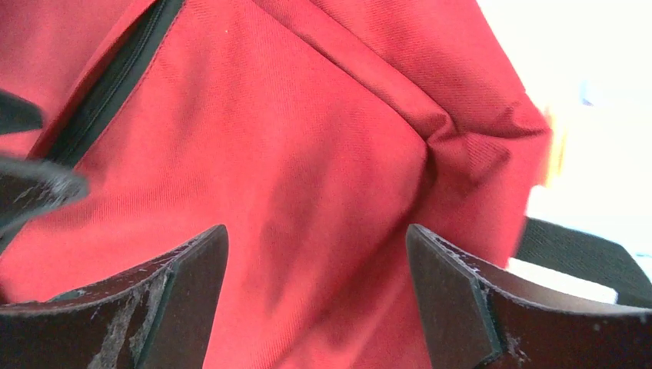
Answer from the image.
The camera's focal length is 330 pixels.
The along-axis distance from the fingertips to the black strap at (x=573, y=253) works out to 10mm.
The distance separating the black zipper at (x=104, y=99) from the fingertips is 134mm.
Laterally, the black strap at (x=573, y=253) lies away from the gripper tips by 144mm right.
